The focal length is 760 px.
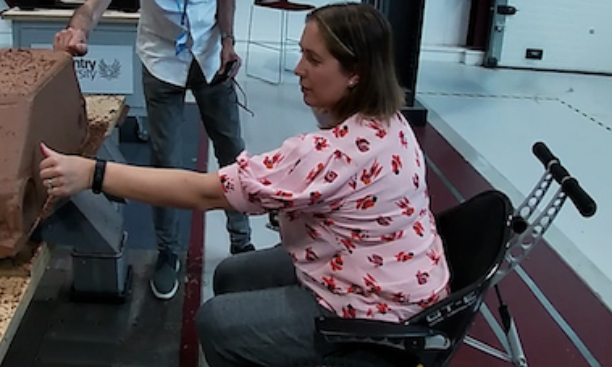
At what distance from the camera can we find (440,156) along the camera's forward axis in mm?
4586

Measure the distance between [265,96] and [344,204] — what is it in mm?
4008

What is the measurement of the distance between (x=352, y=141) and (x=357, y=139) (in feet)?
0.04

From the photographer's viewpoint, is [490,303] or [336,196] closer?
[336,196]

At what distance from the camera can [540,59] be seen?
23.4 ft

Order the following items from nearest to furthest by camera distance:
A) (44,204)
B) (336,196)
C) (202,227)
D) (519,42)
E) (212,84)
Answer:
1. (336,196)
2. (44,204)
3. (212,84)
4. (202,227)
5. (519,42)

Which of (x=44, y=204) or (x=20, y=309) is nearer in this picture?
(x=20, y=309)

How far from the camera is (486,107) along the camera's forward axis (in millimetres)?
5721

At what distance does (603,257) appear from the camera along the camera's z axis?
11.3 ft

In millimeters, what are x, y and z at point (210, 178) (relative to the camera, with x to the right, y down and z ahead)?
(-198, -11, 1576)

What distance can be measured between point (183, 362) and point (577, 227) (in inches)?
83.5

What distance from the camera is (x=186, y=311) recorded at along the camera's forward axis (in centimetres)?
273

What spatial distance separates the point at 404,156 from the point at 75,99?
1110mm

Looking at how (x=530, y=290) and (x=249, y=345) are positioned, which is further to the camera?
(x=530, y=290)

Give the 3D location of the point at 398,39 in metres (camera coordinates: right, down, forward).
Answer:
(0.60, -0.95, 4.99)

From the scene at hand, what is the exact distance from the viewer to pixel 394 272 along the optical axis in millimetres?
1645

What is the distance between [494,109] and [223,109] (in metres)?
3.42

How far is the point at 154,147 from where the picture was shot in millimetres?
2710

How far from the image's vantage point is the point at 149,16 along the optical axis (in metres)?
2.61

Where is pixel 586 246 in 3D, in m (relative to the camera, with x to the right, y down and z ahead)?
(1.26, 0.28, 3.52)

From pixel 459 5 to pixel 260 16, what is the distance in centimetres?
189

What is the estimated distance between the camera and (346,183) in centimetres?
154

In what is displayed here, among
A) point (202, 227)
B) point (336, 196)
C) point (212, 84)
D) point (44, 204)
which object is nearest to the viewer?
point (336, 196)
